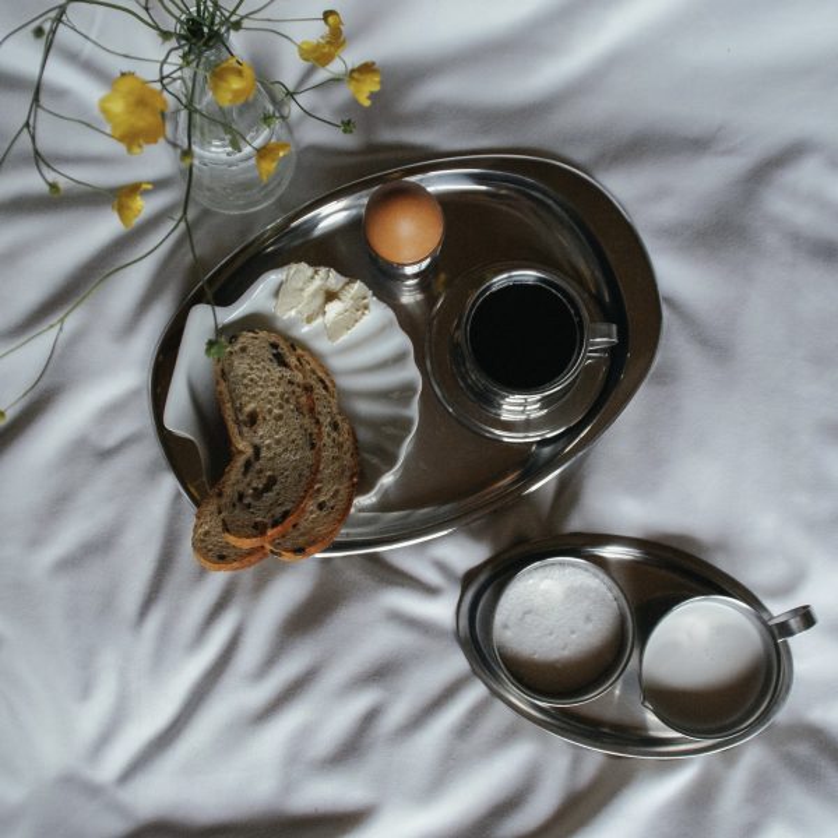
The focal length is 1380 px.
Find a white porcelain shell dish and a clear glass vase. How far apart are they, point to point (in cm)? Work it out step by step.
White porcelain shell dish: pixel (348, 363), depth ≈ 80.7 cm
Clear glass vase: pixel (229, 137), depth ≈ 78.2 cm
Offset in the image plane ≈ 14.3 cm
Depth offset = 80.7 − 78.2 = 2.5 cm
Distance = √(offset in the image plane² + depth offset²) = √(14.3² + 2.5²) = 14.5 cm
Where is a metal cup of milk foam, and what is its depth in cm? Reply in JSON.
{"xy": [714, 664], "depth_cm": 77.3}
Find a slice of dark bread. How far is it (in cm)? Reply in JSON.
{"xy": [266, 439], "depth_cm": 77.7}
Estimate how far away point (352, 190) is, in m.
0.830
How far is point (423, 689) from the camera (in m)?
0.806
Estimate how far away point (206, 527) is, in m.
0.771
